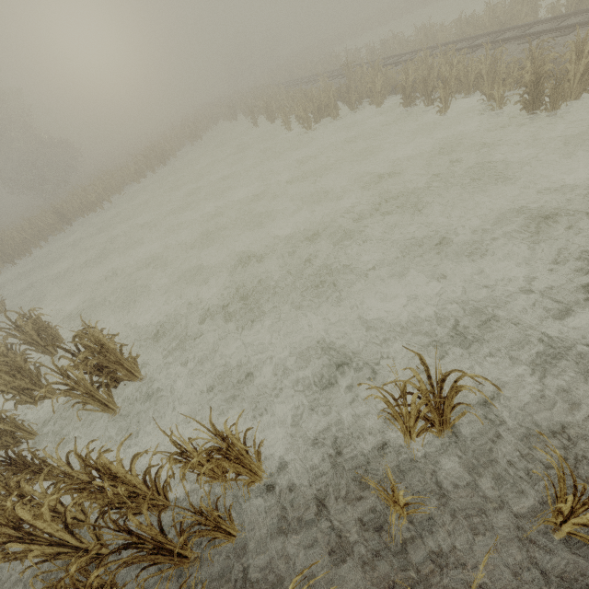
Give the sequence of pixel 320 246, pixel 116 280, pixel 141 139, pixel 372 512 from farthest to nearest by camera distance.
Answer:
pixel 141 139
pixel 116 280
pixel 320 246
pixel 372 512

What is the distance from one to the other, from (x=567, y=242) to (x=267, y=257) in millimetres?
6997

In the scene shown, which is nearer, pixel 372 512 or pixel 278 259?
pixel 372 512

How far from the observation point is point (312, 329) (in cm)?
629

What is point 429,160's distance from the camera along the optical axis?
987 cm

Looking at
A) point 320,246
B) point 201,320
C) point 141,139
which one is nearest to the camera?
point 201,320

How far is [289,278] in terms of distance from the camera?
7957 mm

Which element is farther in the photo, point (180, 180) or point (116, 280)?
point (180, 180)

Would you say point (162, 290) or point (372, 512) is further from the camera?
point (162, 290)

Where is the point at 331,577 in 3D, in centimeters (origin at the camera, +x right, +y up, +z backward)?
(42, -320, -333)

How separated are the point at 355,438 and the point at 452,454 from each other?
4.12 ft

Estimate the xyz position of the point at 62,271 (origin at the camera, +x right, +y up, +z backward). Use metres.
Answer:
(-12.42, 1.25, -15.74)

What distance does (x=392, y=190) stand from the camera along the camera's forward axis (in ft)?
30.7

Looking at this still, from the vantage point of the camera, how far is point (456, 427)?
13.0 ft

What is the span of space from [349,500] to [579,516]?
229 centimetres

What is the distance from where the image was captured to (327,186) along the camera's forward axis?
11.4 m

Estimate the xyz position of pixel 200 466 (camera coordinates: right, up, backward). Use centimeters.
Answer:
(-128, -233, -399)

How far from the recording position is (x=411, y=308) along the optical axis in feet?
18.7

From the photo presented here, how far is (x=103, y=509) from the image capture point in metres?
3.87

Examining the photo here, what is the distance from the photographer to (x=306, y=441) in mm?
4574
